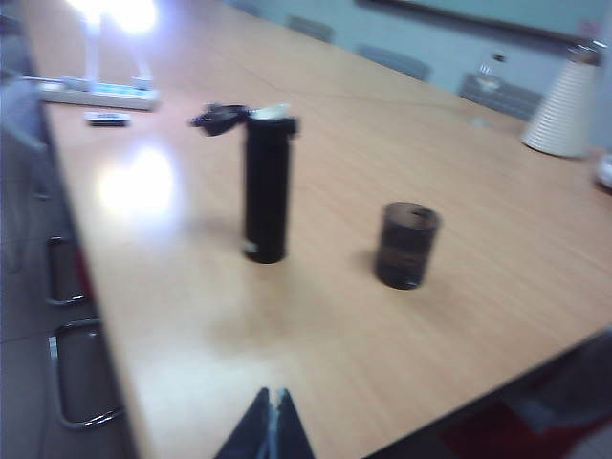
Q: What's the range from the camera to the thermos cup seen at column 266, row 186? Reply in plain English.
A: It's about 55.3 cm away.
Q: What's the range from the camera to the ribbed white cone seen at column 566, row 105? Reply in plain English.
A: It's about 113.1 cm away.
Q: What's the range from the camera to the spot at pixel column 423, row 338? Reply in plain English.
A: It's about 51.8 cm away.
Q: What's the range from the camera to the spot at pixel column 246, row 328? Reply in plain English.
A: It's about 50.0 cm away.
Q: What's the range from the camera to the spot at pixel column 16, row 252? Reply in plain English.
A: It's about 175.1 cm away.
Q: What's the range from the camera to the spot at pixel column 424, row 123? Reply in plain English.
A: It's about 131.9 cm away.
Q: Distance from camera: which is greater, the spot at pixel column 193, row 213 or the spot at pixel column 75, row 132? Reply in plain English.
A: It would be the spot at pixel column 75, row 132.
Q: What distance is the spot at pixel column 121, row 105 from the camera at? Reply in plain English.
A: That's 113.3 cm.
